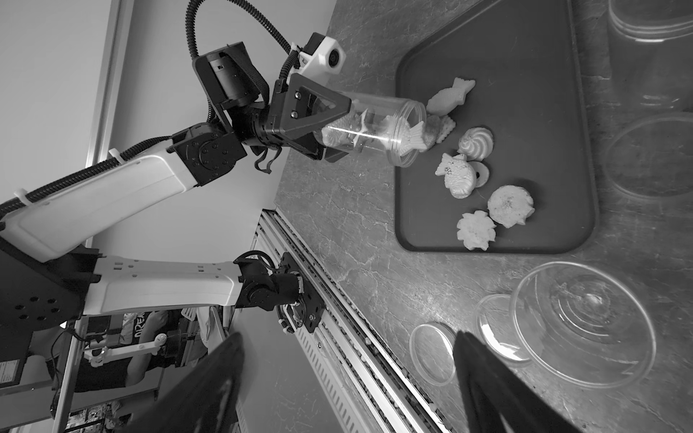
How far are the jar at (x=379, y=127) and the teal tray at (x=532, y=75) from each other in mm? 189 mm
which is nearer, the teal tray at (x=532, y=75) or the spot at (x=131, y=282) The teal tray at (x=532, y=75)
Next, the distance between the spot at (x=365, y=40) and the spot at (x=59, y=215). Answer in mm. 540 mm
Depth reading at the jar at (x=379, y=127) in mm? 243 mm
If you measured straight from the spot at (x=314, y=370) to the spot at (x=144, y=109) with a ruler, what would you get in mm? 620 mm
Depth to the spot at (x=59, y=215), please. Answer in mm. 251 mm
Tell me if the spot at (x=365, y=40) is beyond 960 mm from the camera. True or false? False
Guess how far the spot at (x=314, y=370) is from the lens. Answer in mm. 483 mm
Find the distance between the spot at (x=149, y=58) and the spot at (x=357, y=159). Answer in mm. 465 mm
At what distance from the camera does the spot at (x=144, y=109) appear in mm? 516 mm
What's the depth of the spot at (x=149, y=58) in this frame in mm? 493 mm
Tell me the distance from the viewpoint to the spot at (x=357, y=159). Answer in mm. 476 mm
